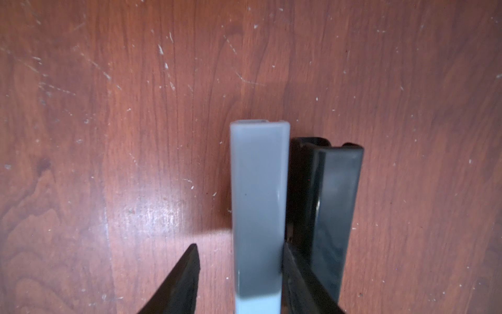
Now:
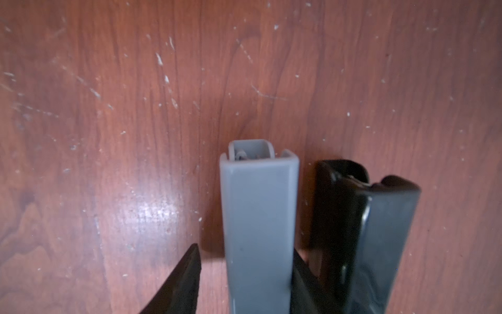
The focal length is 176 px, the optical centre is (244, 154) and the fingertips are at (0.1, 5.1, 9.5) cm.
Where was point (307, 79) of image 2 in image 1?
[282, 69]
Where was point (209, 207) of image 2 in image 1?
[200, 176]
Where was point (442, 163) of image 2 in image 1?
[398, 143]
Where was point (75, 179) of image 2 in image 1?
[86, 149]
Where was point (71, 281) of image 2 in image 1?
[77, 242]
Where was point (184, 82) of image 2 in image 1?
[180, 68]
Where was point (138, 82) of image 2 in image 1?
[142, 67]
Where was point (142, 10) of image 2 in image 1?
[148, 10]
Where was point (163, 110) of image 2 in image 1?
[162, 91]
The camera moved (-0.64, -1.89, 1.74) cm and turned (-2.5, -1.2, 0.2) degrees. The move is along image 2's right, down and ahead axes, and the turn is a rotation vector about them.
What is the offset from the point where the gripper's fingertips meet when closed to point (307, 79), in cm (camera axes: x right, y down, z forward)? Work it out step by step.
Same point in image 1: (282, 69)
Lens distortion: small
With the camera's turn undone = (282, 69) rotated by (2.5, 1.2, -0.2) degrees = (286, 59)
Parallax in x = 286 - 307 = -21 px
Pixels from centre = 286 - 244 = 42 px
Depth = (focal length · move right - pixels from centre · move ahead) / parallax = (176 · (-0.64) - 42 · 1.74) / (-21) = (-112.64 - 73.08) / (-21) = -185.72 / (-21) = 8.8 cm
Right of the camera ≈ 3.2 cm
Down from the camera ≈ -3.5 cm
From the fingertips = (right, down, depth) - fingertips = (3.2, -3.5, 8.8) - (0.1, 5.1, 9.5) = (3.1, -8.6, -0.7) cm
Would closing now pinch that exact spot? no
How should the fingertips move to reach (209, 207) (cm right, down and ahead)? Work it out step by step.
Same point in image 1: (200, 176)
Lens distortion: small
With the camera's turn undone = (200, 176) rotated by (2.5, 1.2, -0.2) degrees = (204, 168)
Parallax in y = 168 - 207 = -39 px
Pixels from centre = 168 - 154 = 14 px
Depth = (focal length · move down - pixels from centre · move ahead) / parallax = (176 · (-1.89) - 14 · 1.74) / (-39) = (-332.64 - 24.36) / (-39) = -357 / (-39) = 9.2 cm
Right of the camera ≈ -1.8 cm
Down from the camera ≈ 2.5 cm
From the fingertips = (right, down, depth) - fingertips = (-1.8, 2.5, 9.2) - (0.1, 5.1, 9.5) = (-1.9, -2.6, -0.3) cm
Would closing now pinch that exact spot? no
